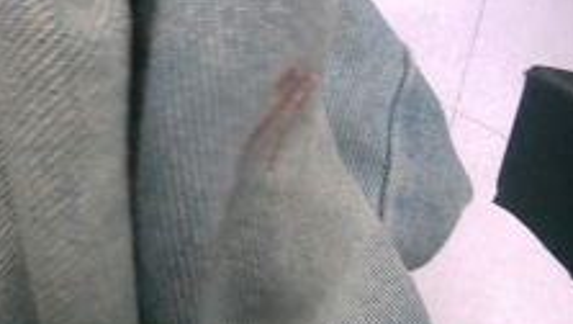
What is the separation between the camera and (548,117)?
0.294 feet

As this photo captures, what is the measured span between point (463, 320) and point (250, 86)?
0.172m

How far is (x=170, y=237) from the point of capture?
0.068 m

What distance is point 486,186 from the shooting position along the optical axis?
23.3cm

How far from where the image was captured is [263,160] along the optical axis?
77mm

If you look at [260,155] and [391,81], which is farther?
[391,81]

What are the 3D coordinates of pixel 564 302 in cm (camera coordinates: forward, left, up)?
(23.1, -10.1, -5.2)

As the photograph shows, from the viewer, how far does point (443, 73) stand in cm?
24.3

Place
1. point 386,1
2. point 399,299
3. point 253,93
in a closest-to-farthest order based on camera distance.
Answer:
point 253,93 < point 399,299 < point 386,1

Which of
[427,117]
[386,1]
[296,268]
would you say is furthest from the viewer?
[386,1]

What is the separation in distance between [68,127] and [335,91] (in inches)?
3.69

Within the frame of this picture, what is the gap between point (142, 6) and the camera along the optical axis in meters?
0.064

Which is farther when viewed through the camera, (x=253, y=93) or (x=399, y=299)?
(x=399, y=299)

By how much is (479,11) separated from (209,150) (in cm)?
22.8

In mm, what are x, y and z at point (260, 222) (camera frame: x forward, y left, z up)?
(83, 4, -9)

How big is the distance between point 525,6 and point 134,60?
0.252 m

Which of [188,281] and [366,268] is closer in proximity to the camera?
[188,281]

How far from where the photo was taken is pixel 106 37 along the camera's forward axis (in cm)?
5.7

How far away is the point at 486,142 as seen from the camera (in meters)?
0.241

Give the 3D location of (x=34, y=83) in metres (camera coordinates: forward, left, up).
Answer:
(0.054, 0.026, 0.008)

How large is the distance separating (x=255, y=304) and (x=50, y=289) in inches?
1.48

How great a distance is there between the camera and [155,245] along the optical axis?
0.222 ft

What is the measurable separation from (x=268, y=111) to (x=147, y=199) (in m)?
0.019
